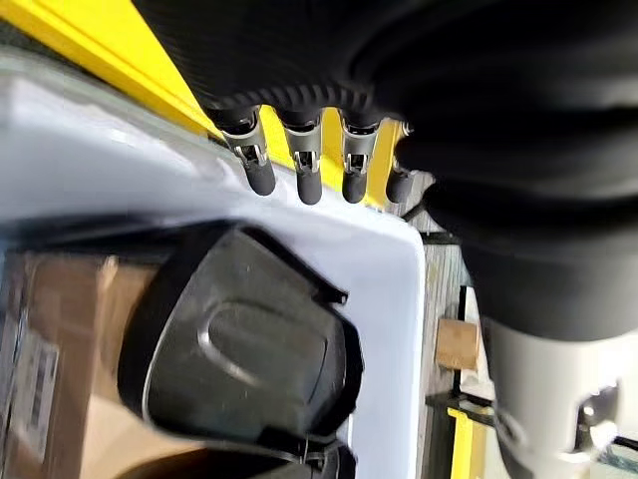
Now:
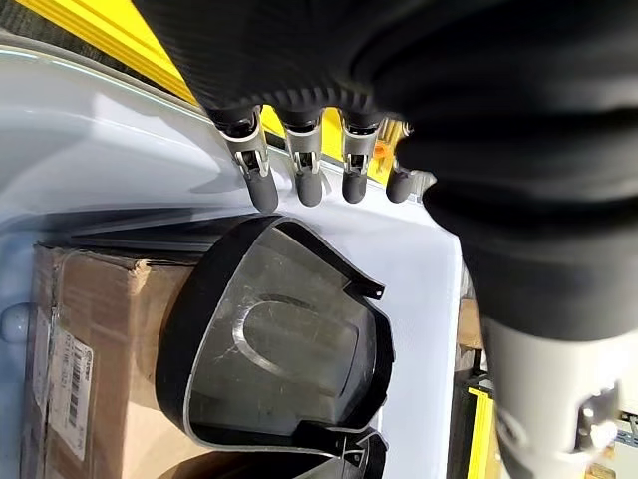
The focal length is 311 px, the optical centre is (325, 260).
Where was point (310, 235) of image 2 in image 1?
[274, 240]
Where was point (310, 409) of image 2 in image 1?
[276, 415]
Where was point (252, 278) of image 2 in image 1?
[218, 281]
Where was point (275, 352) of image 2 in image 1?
[241, 356]
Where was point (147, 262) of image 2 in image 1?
[115, 260]
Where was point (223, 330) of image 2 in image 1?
[188, 331]
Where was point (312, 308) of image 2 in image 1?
[279, 315]
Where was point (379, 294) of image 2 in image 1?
[343, 302]
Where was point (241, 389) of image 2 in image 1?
[205, 390]
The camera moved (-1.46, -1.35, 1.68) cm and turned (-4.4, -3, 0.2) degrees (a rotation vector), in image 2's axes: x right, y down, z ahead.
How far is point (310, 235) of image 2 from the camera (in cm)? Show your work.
In image 1: (274, 240)
Lens distortion: small
Corrected for the turn = (274, 240) rotated by (4.4, 3, -0.2) degrees = (290, 216)
Parallax in x = 290 - 310 = -20 px
Pixels from centre = 290 - 325 = -35 px
Depth = (focal length * move right - pixels from centre * move ahead) / parallax = (311 * (-1.46) - (-35) * 1.68) / (-20) = (-454.06 - (-58.8)) / (-20) = -395.26 / (-20) = 19.8 cm
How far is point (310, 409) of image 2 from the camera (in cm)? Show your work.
In image 1: (276, 415)
Lens distortion: small
Corrected for the turn = (276, 415) rotated by (4.4, 3, -0.2) degrees = (294, 385)
Parallax in y = 385 - 409 = -24 px
Pixels from centre = 385 - 260 = 125 px
Depth = (focal length * move down - pixels from centre * move ahead) / parallax = (311 * (-1.35) - 125 * 1.68) / (-24) = (-419.85 - 210) / (-24) = -629.85 / (-24) = 26.2 cm
